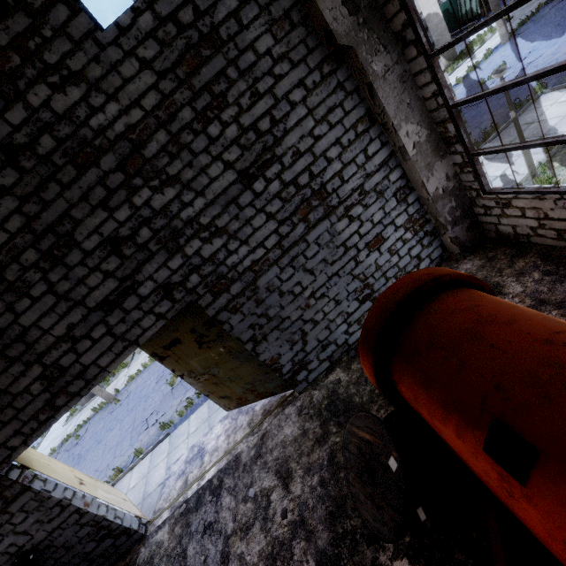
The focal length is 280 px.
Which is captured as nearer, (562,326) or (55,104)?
(562,326)

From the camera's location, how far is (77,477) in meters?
8.16

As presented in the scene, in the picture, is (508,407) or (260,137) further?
(260,137)

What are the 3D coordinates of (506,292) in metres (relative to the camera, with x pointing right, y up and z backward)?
(4.61, -0.19, -5.84)

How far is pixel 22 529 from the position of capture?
6.54 meters

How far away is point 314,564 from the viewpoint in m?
4.63

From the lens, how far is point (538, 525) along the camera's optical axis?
8.29ft

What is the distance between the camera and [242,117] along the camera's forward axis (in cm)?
533

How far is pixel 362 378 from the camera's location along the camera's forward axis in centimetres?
668

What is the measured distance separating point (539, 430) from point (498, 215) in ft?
18.1

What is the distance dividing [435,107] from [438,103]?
0.35ft

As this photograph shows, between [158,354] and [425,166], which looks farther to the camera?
[158,354]

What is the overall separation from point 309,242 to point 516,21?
28.8 m

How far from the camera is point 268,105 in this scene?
17.7 ft

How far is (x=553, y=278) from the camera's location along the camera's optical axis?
5398 mm

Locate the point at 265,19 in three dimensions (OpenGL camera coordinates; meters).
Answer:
(-0.30, 4.65, -4.98)

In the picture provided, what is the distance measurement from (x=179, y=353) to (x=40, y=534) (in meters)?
5.11

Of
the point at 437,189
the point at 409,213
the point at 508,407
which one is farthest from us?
the point at 409,213

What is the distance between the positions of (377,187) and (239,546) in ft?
26.5

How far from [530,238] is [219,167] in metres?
6.74

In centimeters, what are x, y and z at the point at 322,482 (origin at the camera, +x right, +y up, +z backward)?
(77, -390, -554)

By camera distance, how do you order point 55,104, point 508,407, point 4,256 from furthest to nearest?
point 4,256 → point 55,104 → point 508,407

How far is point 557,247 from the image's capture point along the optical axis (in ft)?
18.9
